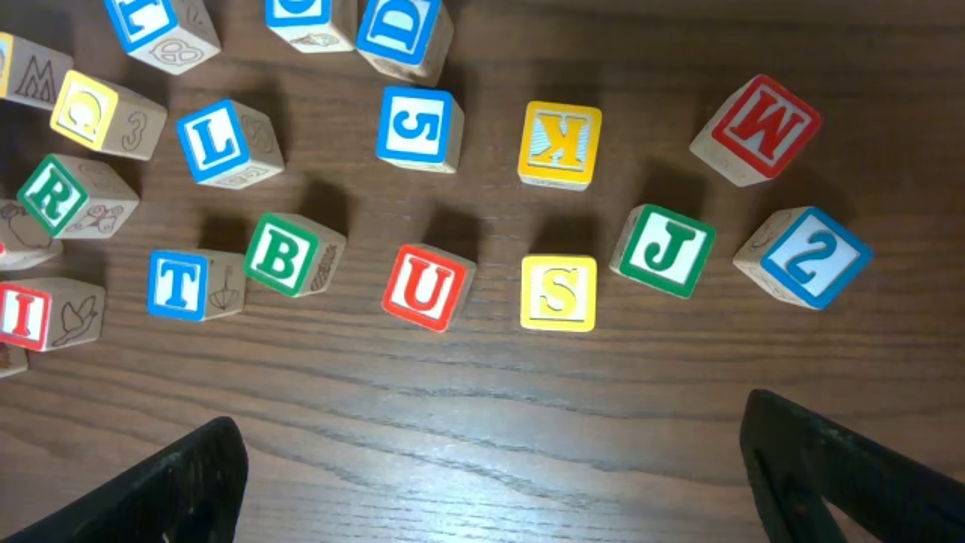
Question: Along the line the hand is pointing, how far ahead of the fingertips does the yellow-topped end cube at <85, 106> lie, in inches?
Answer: 6.5

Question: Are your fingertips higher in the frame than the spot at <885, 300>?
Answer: no

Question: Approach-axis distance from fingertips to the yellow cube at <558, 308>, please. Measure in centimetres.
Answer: 10.3

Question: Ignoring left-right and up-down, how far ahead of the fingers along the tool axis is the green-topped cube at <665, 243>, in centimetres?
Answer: 10.7

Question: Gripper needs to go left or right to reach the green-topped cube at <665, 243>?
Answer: right

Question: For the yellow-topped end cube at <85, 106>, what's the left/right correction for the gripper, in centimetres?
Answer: left by 18.4

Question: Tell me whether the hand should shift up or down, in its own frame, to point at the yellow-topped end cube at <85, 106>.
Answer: up

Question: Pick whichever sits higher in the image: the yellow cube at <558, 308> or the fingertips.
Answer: the yellow cube at <558, 308>

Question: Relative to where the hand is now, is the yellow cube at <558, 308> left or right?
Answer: right

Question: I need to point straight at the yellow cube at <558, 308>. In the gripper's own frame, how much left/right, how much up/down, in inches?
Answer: right by 1.3, down by 1.0

